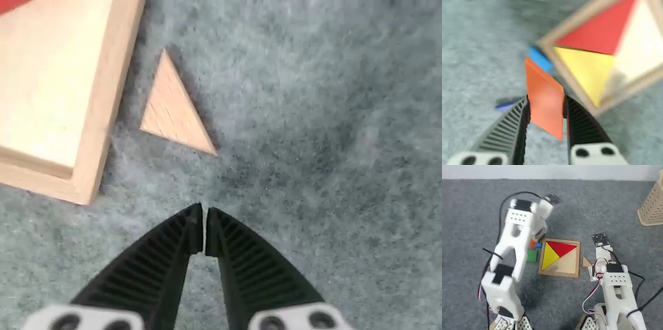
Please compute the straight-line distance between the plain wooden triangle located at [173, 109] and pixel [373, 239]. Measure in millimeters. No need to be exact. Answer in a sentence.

Measured in 3D, the distance from the plain wooden triangle located at [173, 109] to pixel [373, 239] is 110mm.

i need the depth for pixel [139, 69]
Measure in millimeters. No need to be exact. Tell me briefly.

Pixel [139, 69] sits 133mm from the camera.

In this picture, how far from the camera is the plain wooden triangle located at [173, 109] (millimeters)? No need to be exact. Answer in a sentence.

In camera coordinates, the plain wooden triangle located at [173, 109] has a depth of 130mm.

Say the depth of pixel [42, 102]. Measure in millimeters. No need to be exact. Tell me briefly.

The depth at pixel [42, 102] is 131mm.

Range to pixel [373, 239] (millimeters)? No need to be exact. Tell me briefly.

From the viewpoint of this photo, pixel [373, 239] is 148mm away.

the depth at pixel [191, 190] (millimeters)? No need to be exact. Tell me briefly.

The z-distance from the camera to pixel [191, 190] is 142mm.

